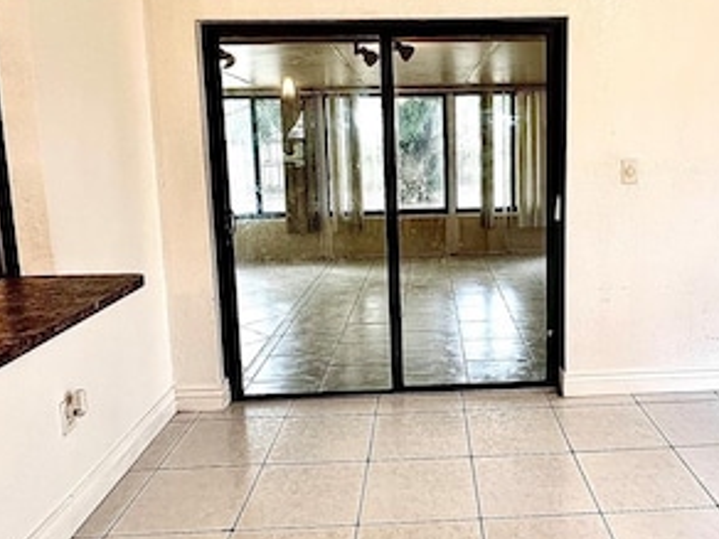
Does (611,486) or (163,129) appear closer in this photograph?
(611,486)

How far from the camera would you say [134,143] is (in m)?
2.91

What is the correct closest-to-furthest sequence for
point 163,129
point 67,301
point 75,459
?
point 67,301 → point 75,459 → point 163,129

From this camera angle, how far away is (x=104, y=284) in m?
2.21

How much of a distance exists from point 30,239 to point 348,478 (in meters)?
1.45

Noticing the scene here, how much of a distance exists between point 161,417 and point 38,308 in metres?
1.37

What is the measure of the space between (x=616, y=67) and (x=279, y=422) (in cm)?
236

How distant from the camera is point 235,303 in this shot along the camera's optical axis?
3.38 meters

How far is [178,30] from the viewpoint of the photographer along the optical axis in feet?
9.78

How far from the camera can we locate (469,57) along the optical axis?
10.4ft

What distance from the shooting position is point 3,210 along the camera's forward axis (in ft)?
7.84

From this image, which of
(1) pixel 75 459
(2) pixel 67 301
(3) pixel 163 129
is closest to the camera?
(2) pixel 67 301

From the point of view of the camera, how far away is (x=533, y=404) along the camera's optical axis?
3089 mm

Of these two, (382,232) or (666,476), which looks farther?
(382,232)

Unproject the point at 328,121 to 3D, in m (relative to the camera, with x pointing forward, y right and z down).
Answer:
(3.24, -0.14, -0.78)

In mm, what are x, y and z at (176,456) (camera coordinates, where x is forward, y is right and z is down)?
(2930, -749, 784)

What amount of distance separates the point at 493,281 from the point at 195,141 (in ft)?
7.92

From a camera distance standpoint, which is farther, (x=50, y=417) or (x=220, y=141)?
(x=220, y=141)

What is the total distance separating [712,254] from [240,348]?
8.17 feet

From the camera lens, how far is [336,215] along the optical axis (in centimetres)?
359

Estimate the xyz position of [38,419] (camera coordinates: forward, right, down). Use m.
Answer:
(2.23, -0.99, 0.46)

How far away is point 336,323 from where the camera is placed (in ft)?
13.6

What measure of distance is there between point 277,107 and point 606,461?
232 centimetres
